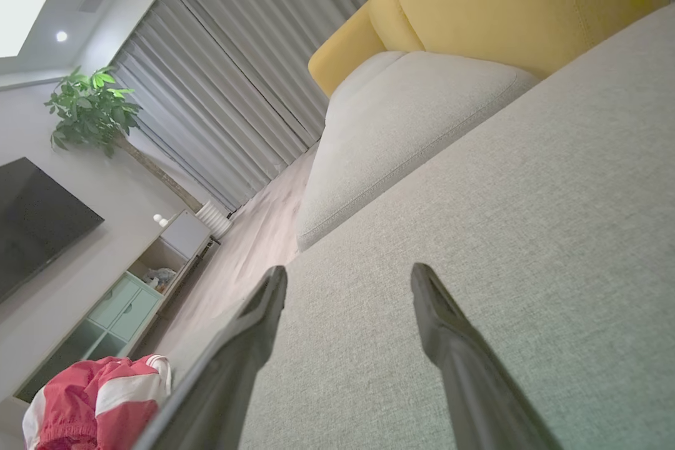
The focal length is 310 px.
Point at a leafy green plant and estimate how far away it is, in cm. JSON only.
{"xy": [91, 106], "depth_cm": 261.1}
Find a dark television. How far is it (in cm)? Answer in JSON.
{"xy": [0, 237], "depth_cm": 188.6}
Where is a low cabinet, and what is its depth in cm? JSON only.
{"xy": [125, 307], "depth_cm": 205.4}
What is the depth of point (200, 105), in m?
3.424
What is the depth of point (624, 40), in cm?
30.4
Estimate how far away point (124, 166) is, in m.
3.106
